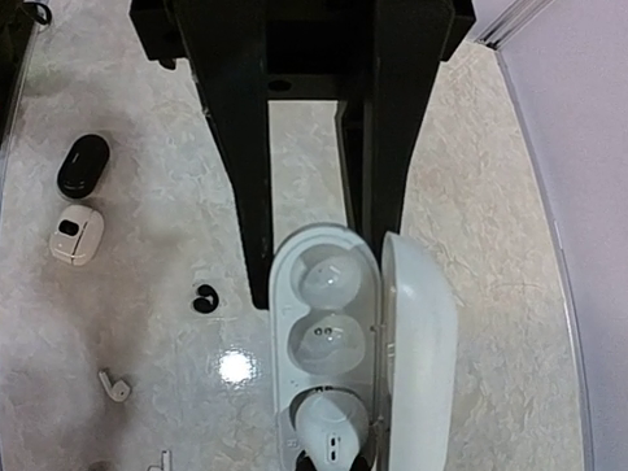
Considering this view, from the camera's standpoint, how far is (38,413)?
1.017ft

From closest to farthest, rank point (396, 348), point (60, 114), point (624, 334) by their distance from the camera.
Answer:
point (396, 348) < point (60, 114) < point (624, 334)

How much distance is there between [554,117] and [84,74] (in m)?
0.671

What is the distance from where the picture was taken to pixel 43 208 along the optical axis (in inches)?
14.40

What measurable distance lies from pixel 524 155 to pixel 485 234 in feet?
0.611

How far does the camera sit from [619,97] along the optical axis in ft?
1.667

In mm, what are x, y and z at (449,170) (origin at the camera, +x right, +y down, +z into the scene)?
(178, -86, 561)

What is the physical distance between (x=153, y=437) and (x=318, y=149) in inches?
13.57

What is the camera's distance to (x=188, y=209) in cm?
41.9

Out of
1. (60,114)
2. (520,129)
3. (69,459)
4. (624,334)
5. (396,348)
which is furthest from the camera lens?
(520,129)

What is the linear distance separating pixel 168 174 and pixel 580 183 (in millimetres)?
572

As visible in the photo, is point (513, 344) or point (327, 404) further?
point (513, 344)

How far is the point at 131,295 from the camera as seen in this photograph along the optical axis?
1.229ft

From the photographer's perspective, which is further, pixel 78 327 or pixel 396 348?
pixel 78 327

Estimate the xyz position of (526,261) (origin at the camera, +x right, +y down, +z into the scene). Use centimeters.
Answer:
(29.3, 3.5, 56.4)

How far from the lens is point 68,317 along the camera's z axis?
0.347m

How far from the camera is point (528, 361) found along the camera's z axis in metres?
0.515

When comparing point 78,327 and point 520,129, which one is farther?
point 520,129

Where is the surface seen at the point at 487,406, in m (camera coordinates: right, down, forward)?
(0.205, 0.203, 0.471)

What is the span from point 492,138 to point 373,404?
61.0cm

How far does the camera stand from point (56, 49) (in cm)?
41.6

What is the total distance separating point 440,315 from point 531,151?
26.48 inches

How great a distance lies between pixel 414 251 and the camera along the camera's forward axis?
0.084m
